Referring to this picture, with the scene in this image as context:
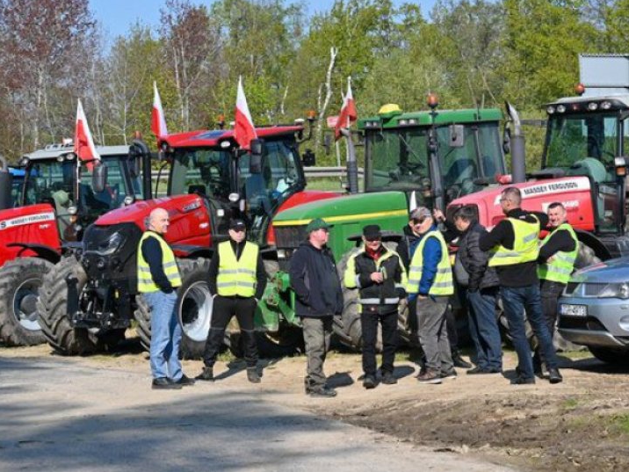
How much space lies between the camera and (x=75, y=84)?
137 feet

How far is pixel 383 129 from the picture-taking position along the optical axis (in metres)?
17.2

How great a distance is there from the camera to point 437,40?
59.0 meters

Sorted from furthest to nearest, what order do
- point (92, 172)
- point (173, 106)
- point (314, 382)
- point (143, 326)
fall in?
point (173, 106) > point (92, 172) > point (143, 326) > point (314, 382)

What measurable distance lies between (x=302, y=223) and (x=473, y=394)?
4571 mm

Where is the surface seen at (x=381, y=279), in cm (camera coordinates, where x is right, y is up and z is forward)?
(70, -45, 1358)

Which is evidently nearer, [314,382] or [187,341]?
[314,382]

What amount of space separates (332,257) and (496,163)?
14.4 ft

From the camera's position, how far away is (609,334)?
43.7ft

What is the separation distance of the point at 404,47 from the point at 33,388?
4566 centimetres

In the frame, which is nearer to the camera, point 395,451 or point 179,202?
point 395,451

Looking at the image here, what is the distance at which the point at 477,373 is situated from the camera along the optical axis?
14.2 m

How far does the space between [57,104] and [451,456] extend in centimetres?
3311

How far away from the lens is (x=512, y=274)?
12922 millimetres

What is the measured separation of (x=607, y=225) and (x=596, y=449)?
24.2ft

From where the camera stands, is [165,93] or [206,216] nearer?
[206,216]

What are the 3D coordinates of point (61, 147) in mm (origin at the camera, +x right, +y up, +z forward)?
(-4207, 1473, 21578)

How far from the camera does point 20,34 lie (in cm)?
4009

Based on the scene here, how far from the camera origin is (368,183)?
1745 cm

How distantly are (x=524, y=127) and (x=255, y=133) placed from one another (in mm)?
15466

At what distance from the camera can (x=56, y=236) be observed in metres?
20.5

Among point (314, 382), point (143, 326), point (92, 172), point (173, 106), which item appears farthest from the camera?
point (173, 106)

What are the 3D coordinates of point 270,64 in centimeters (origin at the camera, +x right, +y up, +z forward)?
(-196, 755, 5731)
